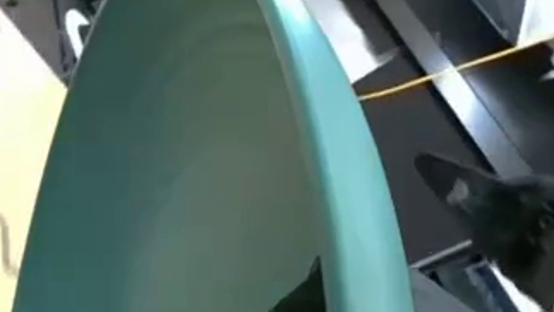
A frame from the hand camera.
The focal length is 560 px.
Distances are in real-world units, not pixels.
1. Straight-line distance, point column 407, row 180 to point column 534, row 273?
3.36 metres
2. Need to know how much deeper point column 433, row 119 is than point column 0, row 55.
2.68 metres
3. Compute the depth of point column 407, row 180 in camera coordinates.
3.56 metres
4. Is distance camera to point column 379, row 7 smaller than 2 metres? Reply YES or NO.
NO
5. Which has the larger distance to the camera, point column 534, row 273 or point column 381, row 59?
point column 381, row 59
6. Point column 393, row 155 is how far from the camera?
3.61 metres
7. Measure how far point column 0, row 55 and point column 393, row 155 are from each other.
2.92 metres
